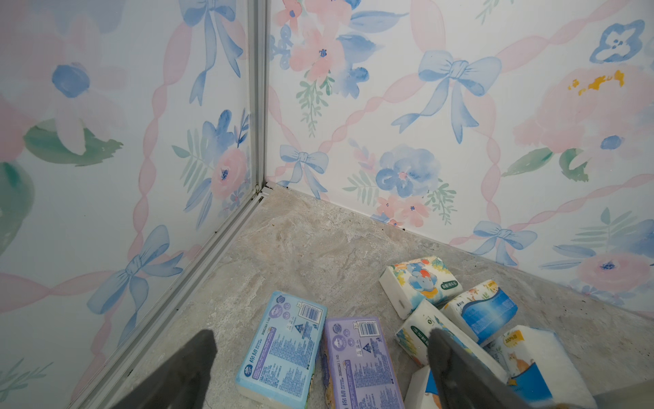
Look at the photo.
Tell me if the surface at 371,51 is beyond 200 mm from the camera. yes
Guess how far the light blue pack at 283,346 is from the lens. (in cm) 33.3 cm
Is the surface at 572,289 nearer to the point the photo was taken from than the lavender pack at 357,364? no
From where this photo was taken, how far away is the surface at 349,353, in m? 0.346 m
